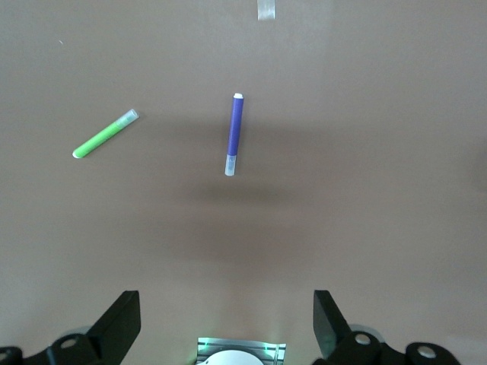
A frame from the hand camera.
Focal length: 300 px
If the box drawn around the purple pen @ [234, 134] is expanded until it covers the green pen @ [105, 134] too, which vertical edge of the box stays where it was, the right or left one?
Right
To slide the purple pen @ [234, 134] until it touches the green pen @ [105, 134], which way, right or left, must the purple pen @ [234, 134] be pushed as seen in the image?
Left
